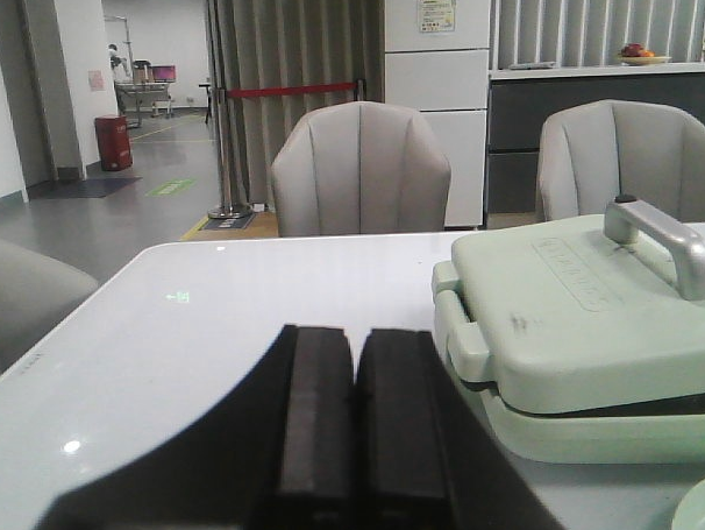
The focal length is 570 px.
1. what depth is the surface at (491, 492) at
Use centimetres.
7.2 centimetres
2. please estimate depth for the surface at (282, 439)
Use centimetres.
8.1 centimetres
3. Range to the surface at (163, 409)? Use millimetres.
497 millimetres
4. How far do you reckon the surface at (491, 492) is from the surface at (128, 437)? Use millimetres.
449 millimetres
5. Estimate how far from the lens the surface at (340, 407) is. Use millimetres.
90 millimetres
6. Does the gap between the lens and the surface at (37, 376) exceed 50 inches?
no
